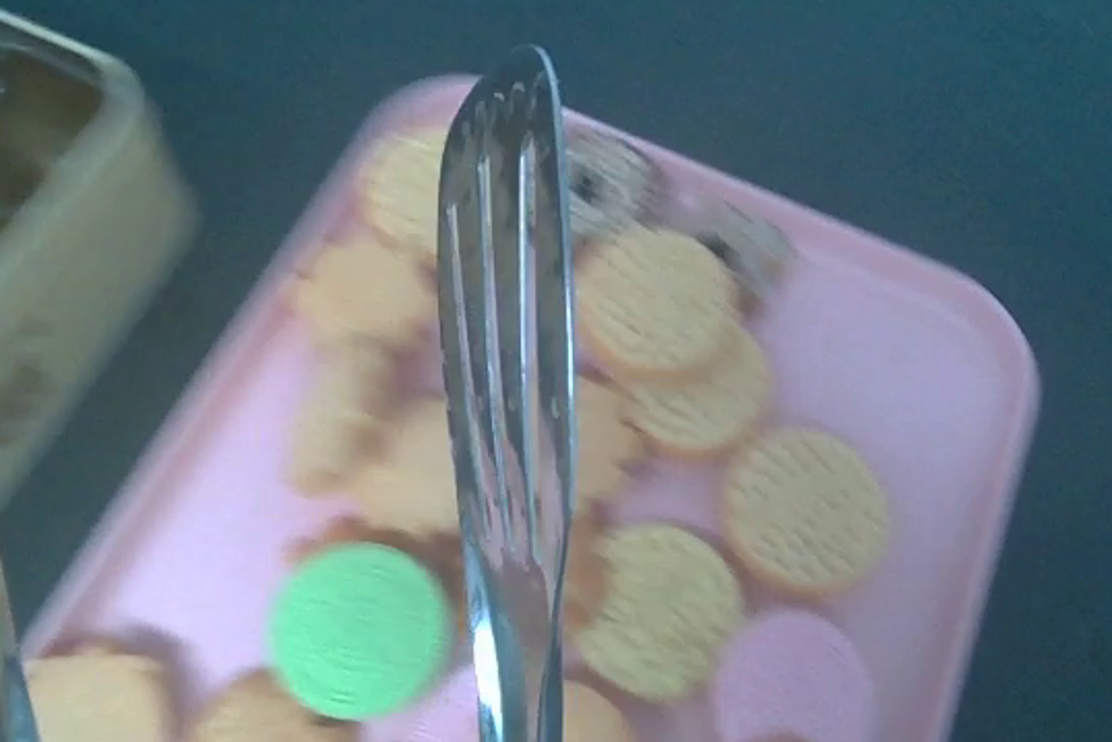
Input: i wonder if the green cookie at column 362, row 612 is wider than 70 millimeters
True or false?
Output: False.
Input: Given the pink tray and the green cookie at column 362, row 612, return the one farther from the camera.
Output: The pink tray.
